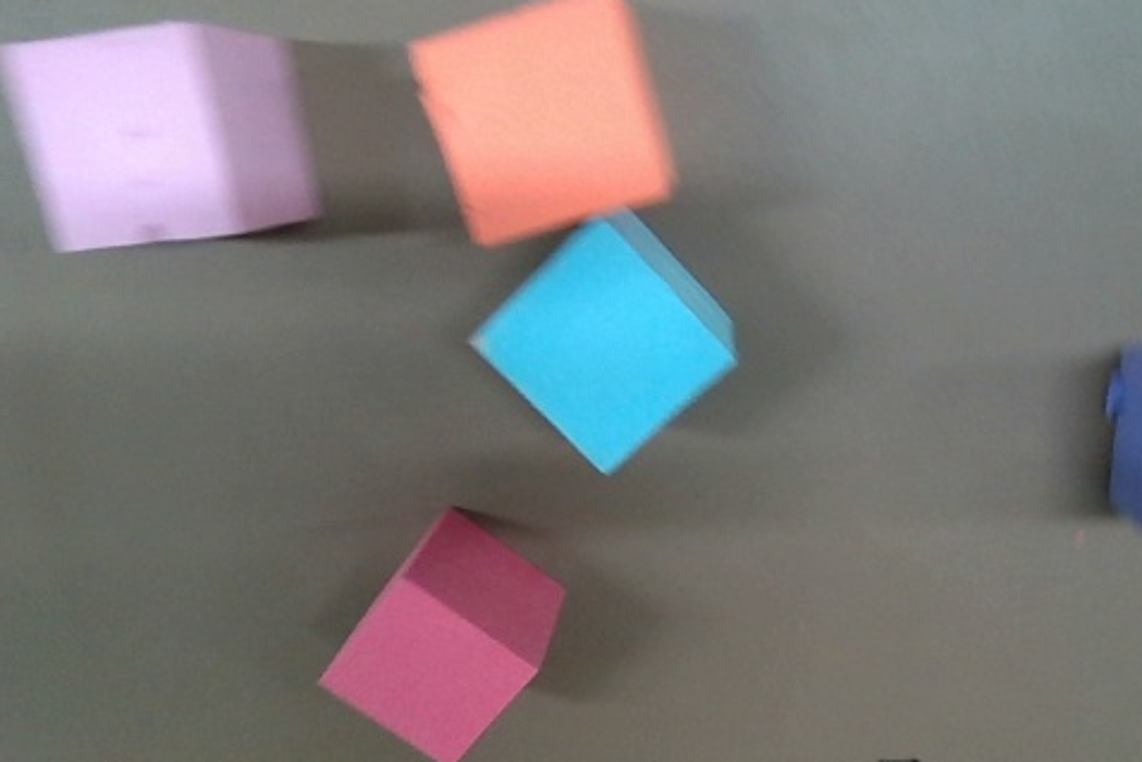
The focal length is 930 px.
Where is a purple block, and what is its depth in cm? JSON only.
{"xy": [161, 130], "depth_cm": 27.8}
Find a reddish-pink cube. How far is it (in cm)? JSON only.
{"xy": [452, 638], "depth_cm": 33.1}
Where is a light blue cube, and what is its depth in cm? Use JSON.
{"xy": [610, 338], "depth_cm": 29.0}
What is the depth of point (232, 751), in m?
0.428
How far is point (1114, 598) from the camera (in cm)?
36.9
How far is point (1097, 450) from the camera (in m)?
0.349
